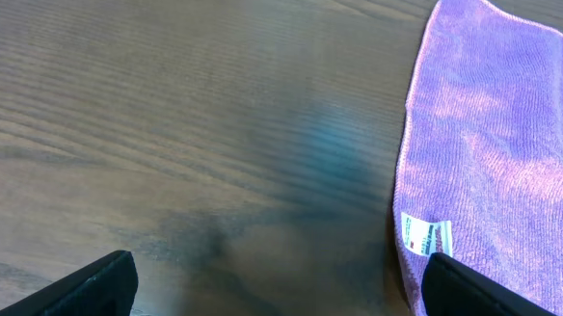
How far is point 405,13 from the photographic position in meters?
0.281

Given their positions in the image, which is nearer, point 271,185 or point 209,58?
point 271,185

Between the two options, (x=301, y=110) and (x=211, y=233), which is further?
(x=301, y=110)

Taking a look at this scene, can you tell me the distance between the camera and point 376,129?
0.220 m

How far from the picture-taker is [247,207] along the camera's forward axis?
183mm

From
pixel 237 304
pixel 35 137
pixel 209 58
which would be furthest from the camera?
pixel 209 58

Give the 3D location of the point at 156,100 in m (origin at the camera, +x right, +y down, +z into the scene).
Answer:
(-0.083, -0.038, 0.206)

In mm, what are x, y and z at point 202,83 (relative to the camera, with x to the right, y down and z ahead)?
(-55, -52, 217)

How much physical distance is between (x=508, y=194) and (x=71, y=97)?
29.6cm

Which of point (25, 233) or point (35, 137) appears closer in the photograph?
point (25, 233)

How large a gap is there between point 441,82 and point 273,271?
0.196m

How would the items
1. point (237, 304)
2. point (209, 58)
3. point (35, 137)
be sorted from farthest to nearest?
point (209, 58)
point (35, 137)
point (237, 304)

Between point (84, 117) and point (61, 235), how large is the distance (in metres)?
0.074

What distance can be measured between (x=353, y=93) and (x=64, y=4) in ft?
0.749

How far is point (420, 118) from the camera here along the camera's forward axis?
0.754ft

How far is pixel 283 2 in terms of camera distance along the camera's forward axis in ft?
0.872

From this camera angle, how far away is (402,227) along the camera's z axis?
0.188 metres

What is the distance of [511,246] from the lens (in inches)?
7.63

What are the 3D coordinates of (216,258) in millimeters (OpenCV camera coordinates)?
(-35, 54, 168)

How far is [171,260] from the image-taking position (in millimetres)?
165

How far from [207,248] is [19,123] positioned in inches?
5.47

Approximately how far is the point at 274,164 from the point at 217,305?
0.086m

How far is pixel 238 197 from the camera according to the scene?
0.606 feet
